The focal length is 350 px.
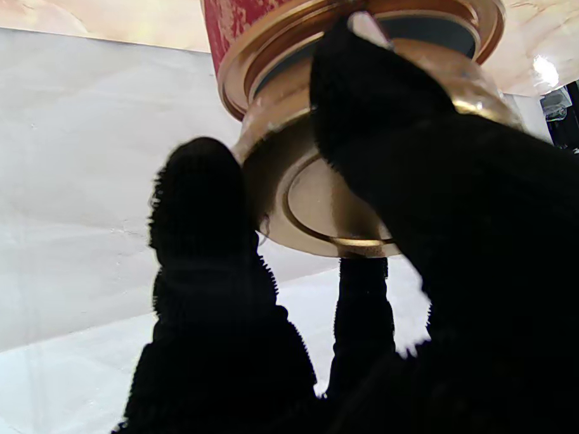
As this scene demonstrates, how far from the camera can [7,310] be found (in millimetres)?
256

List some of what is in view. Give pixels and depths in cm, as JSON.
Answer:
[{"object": "lid", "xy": [330, 201], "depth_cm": 11.9}]

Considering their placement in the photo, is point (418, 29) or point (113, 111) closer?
point (418, 29)

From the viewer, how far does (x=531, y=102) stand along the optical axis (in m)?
0.699

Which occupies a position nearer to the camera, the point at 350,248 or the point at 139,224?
the point at 350,248

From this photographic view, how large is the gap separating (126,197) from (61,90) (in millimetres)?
100

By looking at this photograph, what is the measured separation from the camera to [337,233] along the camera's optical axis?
0.447 feet

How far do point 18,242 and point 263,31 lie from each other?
25.7cm

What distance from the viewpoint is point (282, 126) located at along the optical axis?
95 millimetres

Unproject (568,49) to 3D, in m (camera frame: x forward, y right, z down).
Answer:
(0.501, 0.451, -0.272)

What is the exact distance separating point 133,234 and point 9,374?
0.119 m

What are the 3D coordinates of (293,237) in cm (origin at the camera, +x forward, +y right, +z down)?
(13.3, 0.2, 0.8)

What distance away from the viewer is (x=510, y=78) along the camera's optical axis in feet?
1.847

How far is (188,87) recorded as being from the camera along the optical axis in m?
0.367

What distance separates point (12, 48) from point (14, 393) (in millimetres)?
247

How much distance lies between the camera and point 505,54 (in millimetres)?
477

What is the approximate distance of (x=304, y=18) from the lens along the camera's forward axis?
0.095 metres

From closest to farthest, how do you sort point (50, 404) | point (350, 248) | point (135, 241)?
point (350, 248)
point (50, 404)
point (135, 241)
